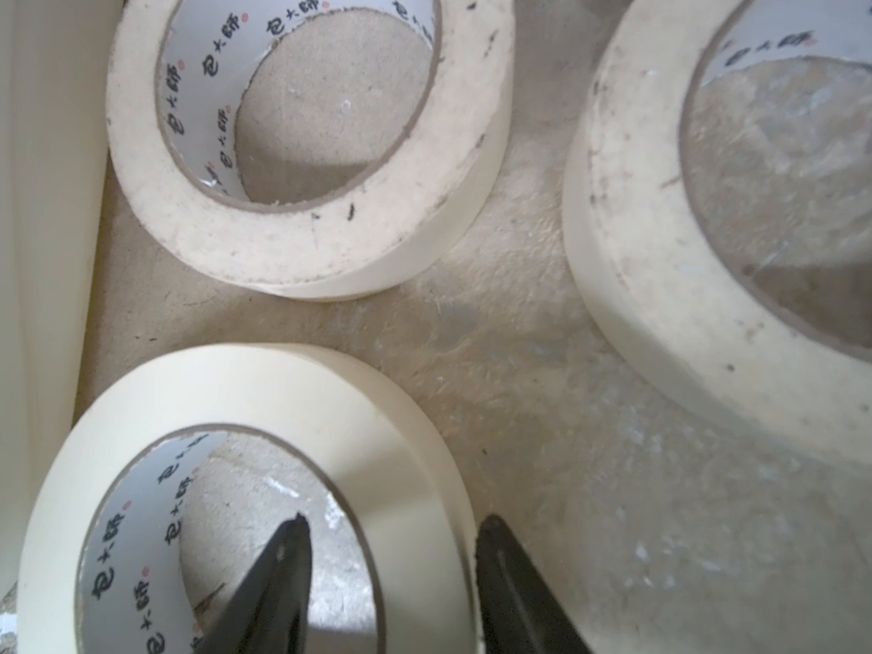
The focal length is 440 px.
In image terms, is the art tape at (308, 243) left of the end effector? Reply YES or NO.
YES
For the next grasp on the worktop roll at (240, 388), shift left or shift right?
Left
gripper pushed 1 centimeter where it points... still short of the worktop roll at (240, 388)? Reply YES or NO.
YES
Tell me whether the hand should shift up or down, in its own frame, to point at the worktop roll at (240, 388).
Up
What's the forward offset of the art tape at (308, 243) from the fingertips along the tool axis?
Roughly 38 millimeters
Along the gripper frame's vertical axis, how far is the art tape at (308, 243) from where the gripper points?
Up by 50 millimeters
